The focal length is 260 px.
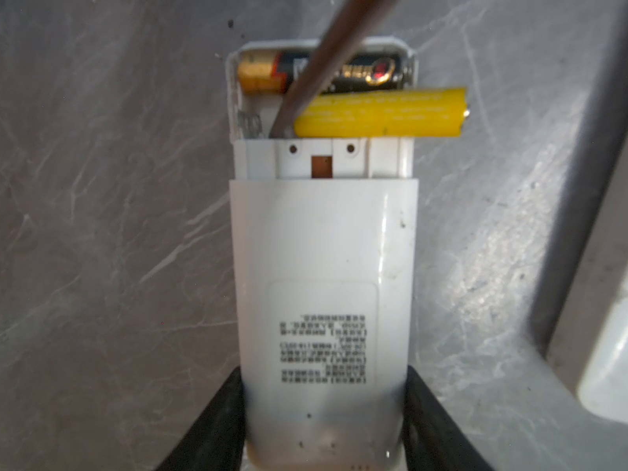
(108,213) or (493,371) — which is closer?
(493,371)

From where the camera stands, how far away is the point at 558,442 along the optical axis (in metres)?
0.092

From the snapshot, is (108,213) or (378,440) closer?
(378,440)

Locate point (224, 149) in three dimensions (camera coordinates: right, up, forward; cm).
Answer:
(-3.3, 3.0, 9.8)

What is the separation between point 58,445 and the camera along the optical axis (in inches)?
7.07

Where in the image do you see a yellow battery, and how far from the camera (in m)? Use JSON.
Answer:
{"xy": [380, 112], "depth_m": 0.064}

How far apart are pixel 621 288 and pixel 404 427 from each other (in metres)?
0.069

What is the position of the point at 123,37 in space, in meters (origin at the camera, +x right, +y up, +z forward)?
(-0.069, 0.067, 0.098)

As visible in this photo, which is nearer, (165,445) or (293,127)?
(293,127)

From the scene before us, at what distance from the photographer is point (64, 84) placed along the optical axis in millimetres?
109

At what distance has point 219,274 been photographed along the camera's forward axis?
0.112 metres

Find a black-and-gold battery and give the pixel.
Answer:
(349, 71)

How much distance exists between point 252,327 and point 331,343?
2.3 centimetres

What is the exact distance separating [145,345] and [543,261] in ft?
0.557

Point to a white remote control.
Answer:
(324, 253)

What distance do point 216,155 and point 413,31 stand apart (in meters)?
0.075

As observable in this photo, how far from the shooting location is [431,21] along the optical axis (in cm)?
7.1

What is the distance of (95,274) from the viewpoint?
131 millimetres

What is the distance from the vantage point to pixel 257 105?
0.075 m

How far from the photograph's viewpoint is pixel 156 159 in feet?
0.350
